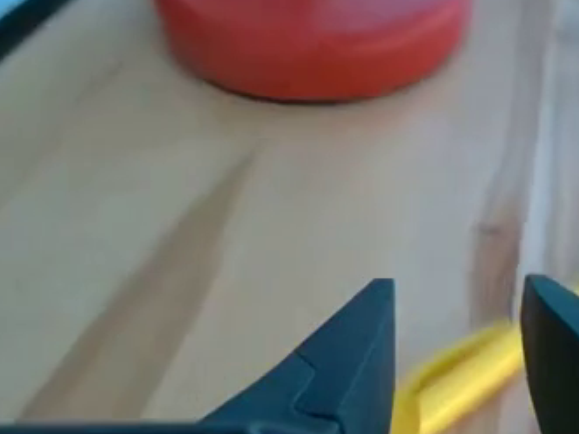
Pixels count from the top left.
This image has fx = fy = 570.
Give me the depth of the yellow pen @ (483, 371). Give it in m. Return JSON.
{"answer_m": 0.158}
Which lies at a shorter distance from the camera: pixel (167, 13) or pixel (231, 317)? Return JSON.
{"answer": "pixel (231, 317)"}
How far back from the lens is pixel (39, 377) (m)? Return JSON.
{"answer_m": 0.177}
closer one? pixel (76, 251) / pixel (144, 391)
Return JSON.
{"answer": "pixel (144, 391)"}
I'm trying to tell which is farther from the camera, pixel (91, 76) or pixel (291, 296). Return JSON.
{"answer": "pixel (91, 76)"}
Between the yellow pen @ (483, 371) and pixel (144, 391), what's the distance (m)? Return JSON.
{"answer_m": 0.096}
